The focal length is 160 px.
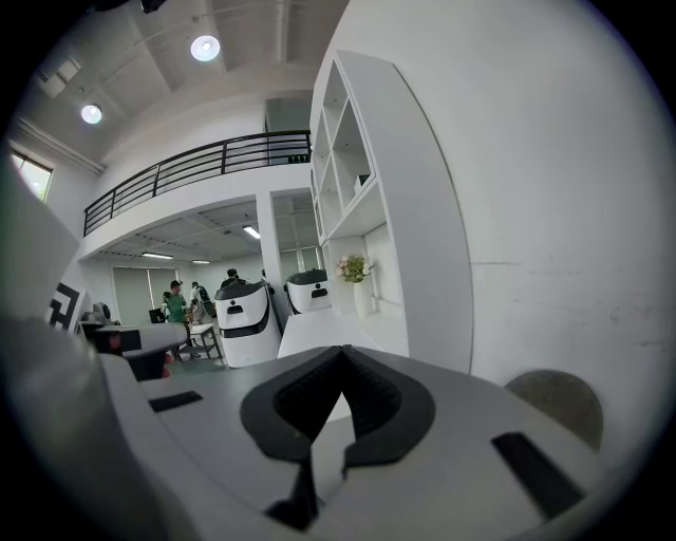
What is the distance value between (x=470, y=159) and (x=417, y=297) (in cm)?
38.9

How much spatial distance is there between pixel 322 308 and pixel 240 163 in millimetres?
2774

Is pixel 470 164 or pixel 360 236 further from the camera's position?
pixel 360 236

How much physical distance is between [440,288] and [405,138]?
0.39 meters

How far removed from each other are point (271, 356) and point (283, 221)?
3117 mm

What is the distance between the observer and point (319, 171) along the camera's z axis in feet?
3.21

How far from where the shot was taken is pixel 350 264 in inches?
34.01

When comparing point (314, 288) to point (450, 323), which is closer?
point (450, 323)

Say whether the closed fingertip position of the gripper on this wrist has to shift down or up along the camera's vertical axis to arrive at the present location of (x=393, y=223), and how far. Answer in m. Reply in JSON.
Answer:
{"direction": "up", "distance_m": 0.147}

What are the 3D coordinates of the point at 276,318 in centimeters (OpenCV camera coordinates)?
(-84.0, 62.9, 190.5)

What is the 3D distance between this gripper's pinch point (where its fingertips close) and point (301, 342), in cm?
68.2

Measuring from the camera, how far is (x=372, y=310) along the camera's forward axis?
98.6cm

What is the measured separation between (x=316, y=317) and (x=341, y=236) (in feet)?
1.87

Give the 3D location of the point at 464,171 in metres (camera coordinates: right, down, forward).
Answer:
(0.330, -0.264, 0.328)

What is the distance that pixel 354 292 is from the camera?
0.93 m

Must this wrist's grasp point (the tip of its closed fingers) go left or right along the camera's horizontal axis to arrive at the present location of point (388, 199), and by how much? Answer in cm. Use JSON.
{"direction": "right", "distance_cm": 10.3}

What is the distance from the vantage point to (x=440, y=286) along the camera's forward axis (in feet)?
1.10

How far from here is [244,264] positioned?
504.0cm

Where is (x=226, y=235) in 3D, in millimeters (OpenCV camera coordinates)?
(-2935, -873, 3494)

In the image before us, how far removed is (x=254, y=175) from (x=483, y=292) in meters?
2.87

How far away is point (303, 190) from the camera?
234.0 centimetres

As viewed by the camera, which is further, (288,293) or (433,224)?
(288,293)

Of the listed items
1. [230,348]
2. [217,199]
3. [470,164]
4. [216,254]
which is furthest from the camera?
[216,254]

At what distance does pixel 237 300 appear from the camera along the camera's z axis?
1337 mm

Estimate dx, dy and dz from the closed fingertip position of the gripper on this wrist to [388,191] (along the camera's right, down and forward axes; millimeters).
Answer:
(104, -217, 204)

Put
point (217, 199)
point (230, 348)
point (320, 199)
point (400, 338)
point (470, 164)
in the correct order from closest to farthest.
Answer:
point (470, 164) < point (400, 338) < point (320, 199) < point (230, 348) < point (217, 199)

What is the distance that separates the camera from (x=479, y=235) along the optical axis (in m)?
0.34
